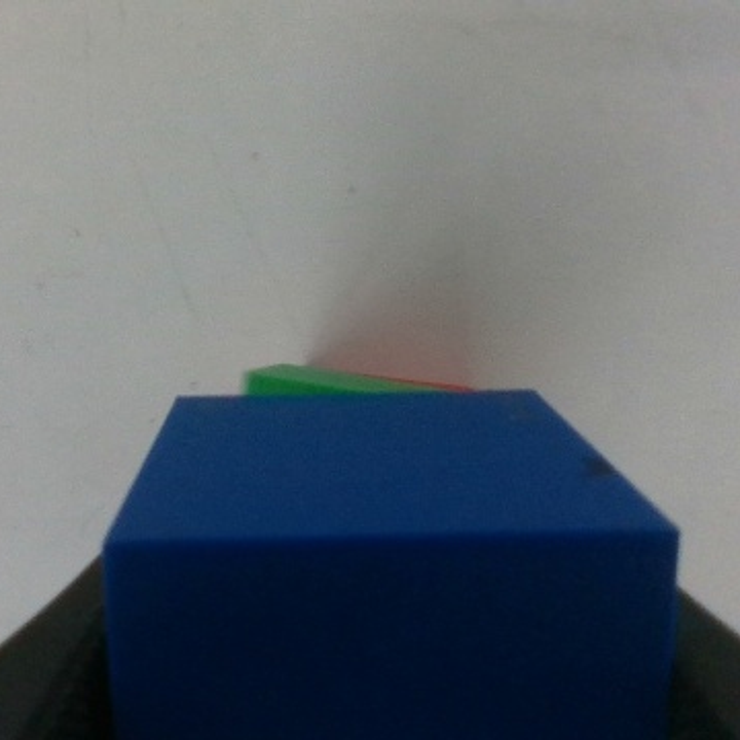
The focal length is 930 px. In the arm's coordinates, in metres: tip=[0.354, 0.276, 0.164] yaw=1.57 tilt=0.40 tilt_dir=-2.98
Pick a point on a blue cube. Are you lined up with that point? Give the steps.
Blue cube: pixel (389, 558)
Where the gripper would land: (358, 625)
Gap right in the image ~ 0.003 m
Gap up in the image ~ 0.012 m
Image right, in the arm's axes = (cos(yaw), sin(yaw)) = (cos(1.57), sin(1.57)) = (0.001, 1.000)
Image up, in the arm's axes = (-sin(yaw), cos(yaw)) = (-1.000, 0.001)
Move = gap right * image right + gap up * image up = 0.003 * (0.001, 1.000) + 0.012 * (-1.000, 0.001) = (-0.012, 0.003) m
Target = tip + move = (0.354, 0.276) + (-0.012, 0.003) = (0.342, 0.279) m
Length of the move = sqrt((-0.012)**2 + 0.003**2) = 0.012 m
Lined up (within 0.02 m)? 0.012 < 0.02, so yes
